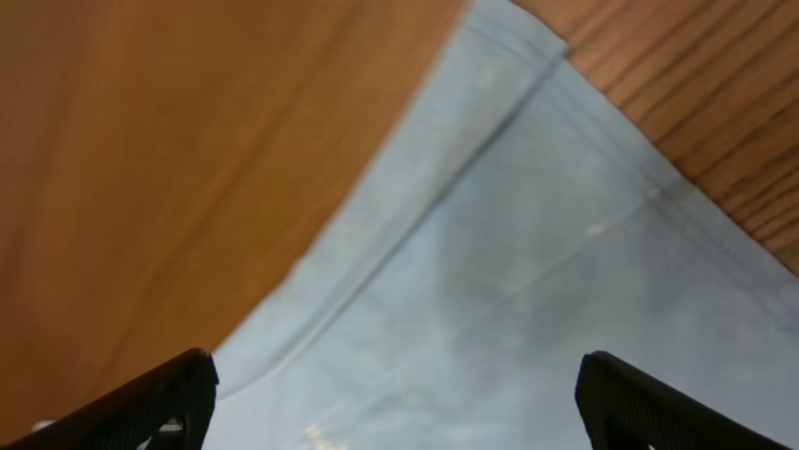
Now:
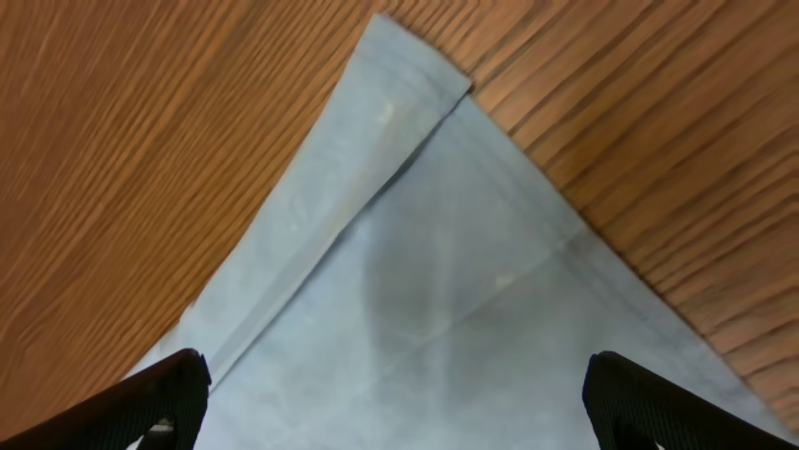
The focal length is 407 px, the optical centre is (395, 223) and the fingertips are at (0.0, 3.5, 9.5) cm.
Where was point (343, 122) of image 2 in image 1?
[445, 89]
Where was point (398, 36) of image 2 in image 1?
[500, 6]
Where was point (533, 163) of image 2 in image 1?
[628, 118]
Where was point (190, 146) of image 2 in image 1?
[302, 121]
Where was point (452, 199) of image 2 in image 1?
[546, 155]
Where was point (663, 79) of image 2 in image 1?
[763, 32]
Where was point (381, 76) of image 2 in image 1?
[482, 44]
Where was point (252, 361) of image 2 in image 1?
[355, 310]
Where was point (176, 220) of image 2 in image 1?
[289, 186]
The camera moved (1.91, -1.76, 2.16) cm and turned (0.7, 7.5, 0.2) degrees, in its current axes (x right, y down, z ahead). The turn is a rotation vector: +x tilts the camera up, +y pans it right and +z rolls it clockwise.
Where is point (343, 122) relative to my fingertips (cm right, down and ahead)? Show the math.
Same point in image 1: (445, 89)
Lens distortion: small
Corrected for the turn = (445, 89) rotated by (-0.7, -7.5, -0.2) degrees = (391, 95)
Shift in x = 391 - 343 = 48 px
Pixels from centre = 391 - 395 = -4 px
Depth = (focal length × move right - pixels from centre × move ahead) / shift = (407 × 1.91 - (-4) × 2.16) / 48 = (777.37 - (-8.64)) / 48 = 786.01 / 48 = 16.4 cm
Right of the camera = (x - centre x) × depth / focal length = (343 - 395) × 16.4 / 407 = -2.1 cm
Down from the camera = (y - centre y) × depth / focal length = (122 - 223) × 16.4 / 407 = -4.1 cm
From the fingertips = (right, down, depth) - fingertips = (-2.1, -4.1, 16.4) - (0.0, 3.5, 9.5) = (-2.1, -7.6, 6.9) cm
Between the fingers? no
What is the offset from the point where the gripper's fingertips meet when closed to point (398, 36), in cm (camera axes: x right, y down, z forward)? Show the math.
Same point in image 1: (500, 6)
Lens distortion: small
Corrected for the turn = (500, 6) rotated by (-0.7, -7.5, -0.2) degrees = (444, 17)
Shift in x = 444 - 398 = 46 px
Pixels from centre = 444 - 395 = 49 px
Depth = (focal length × move right - pixels from centre × move ahead) / shift = (407 × 1.91 - 49 × 2.16) / 46 = (777.37 - 105.84) / 46 = 671.53 / 46 = 14.6 cm
Right of the camera = (x - centre x) × depth / focal length = (398 - 395) × 14.6 / 407 = 0.1 cm
Down from the camera = (y - centre y) × depth / focal length = (36 - 223) × 14.6 / 407 = -6.7 cm
From the fingertips = (right, down, depth) - fingertips = (0.1, -6.7, 14.6) - (0.0, 3.5, 9.5) = (0.1, -10.2, 5.1) cm
Between the fingers? no
